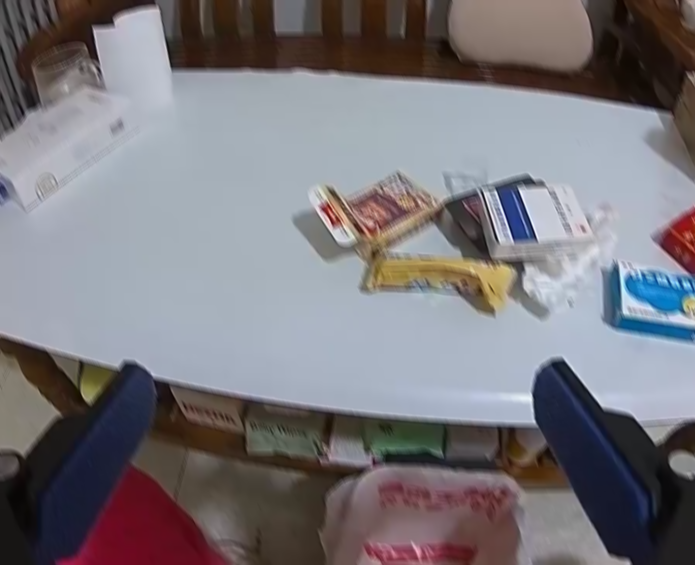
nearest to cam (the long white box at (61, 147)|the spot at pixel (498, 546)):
The long white box at (61, 147)
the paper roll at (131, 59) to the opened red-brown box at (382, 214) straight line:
38.9 cm
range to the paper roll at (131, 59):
50.5 cm
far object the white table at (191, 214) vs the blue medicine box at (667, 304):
The white table
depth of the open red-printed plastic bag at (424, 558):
66.1 cm
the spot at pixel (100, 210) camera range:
43.5 cm
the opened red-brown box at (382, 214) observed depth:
39.7 cm
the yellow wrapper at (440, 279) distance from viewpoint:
35.4 cm
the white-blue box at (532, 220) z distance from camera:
34.9 cm
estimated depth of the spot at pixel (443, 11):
125.2 cm
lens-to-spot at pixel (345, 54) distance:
122.0 cm
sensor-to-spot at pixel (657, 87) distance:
104.0 cm
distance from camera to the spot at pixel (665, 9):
97.3 cm
